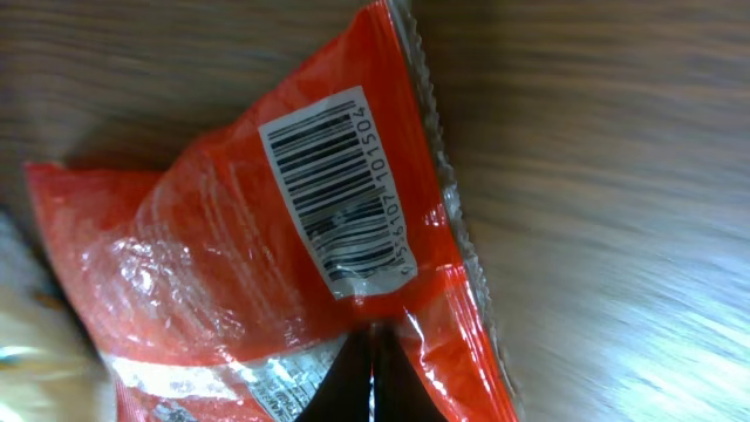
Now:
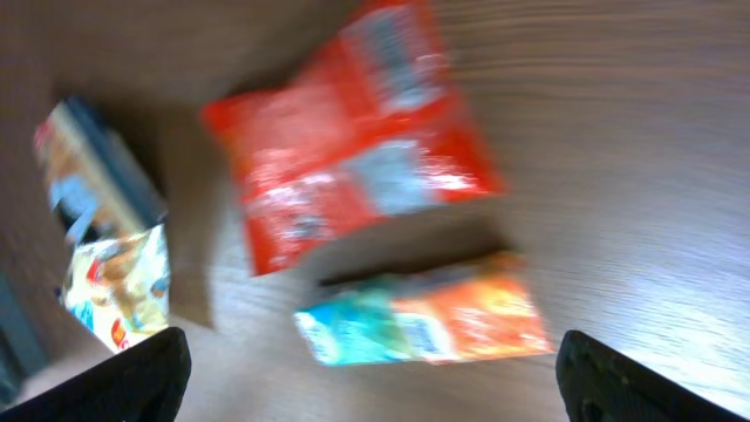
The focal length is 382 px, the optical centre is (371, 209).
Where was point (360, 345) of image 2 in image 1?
out of view
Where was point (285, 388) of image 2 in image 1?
out of view
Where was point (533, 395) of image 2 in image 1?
out of view
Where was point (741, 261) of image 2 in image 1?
out of view
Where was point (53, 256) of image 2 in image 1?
out of view
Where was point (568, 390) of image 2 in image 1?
on the gripper
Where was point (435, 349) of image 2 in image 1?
out of view
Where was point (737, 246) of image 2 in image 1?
out of view
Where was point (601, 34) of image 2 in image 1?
[652, 120]
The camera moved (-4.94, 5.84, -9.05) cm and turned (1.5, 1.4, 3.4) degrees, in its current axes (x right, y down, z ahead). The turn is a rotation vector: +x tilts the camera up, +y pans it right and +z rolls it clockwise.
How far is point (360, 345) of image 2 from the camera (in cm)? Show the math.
Match in image 1: out of view, so can't triangulate
Depth by eye ≈ 24.5 cm
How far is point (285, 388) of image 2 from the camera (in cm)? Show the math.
Match in image 1: out of view, so can't triangulate
Depth by eye ≈ 34.2 cm
